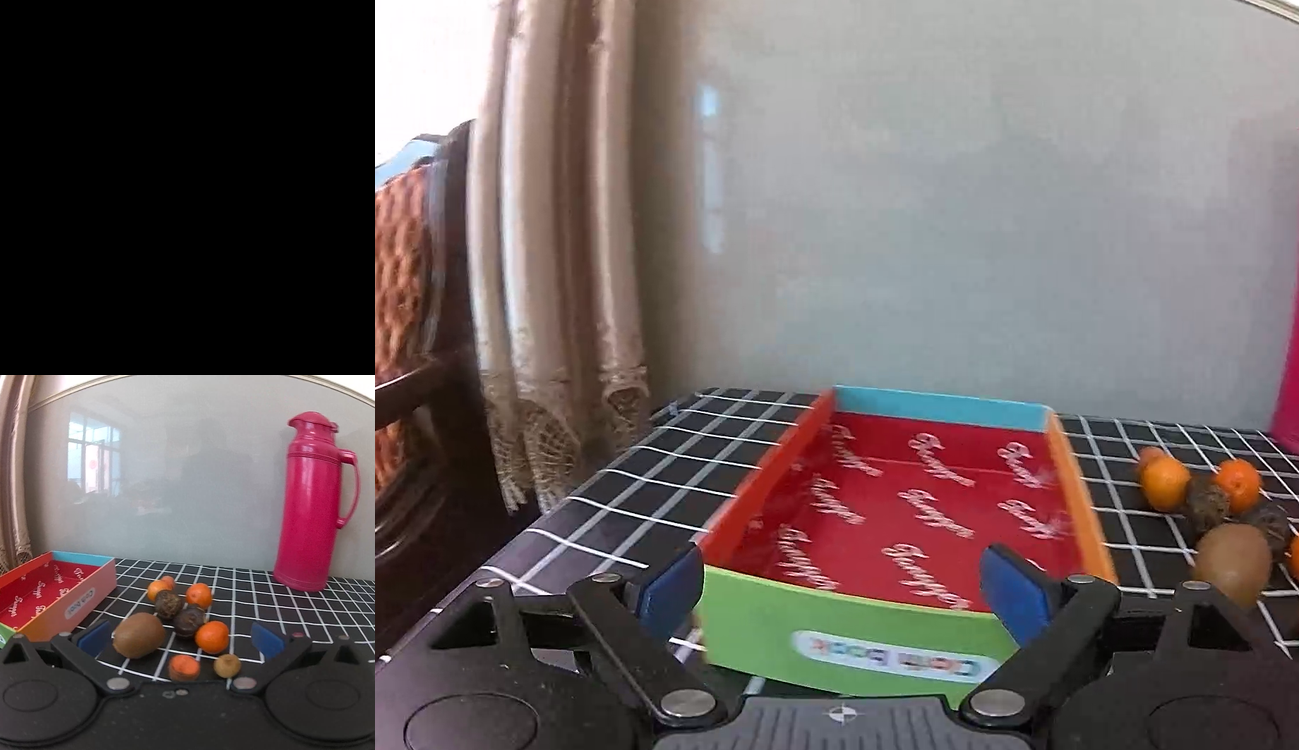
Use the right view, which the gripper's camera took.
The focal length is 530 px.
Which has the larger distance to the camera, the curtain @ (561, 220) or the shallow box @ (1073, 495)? The curtain.
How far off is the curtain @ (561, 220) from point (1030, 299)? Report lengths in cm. 52.4 cm.
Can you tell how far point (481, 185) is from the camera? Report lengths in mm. 462 mm.
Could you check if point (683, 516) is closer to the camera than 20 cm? No.
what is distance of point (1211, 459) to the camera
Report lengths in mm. 407 mm.
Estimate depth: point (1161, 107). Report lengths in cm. 44.3 cm.
